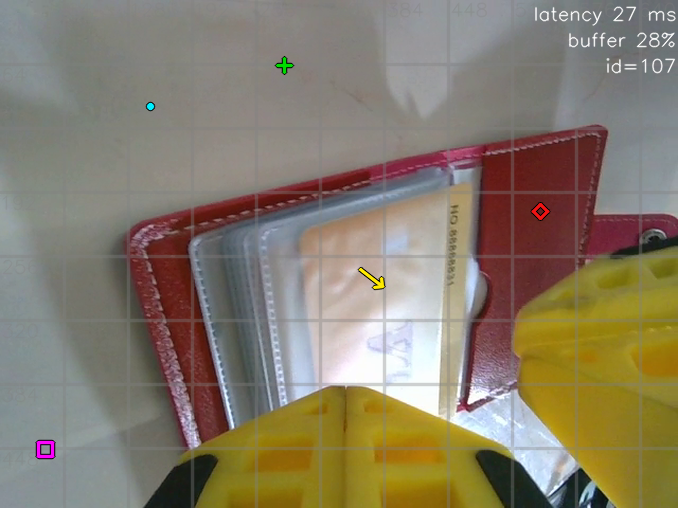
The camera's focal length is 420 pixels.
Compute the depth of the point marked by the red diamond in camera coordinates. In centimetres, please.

14.4

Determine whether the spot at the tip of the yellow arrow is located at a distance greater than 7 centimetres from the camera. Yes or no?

Yes

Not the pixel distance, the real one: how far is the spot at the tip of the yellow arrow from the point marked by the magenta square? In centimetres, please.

8.1

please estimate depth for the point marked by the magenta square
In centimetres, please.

8.5

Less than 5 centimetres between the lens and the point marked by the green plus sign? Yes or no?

No

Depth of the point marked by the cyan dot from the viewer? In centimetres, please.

7.5

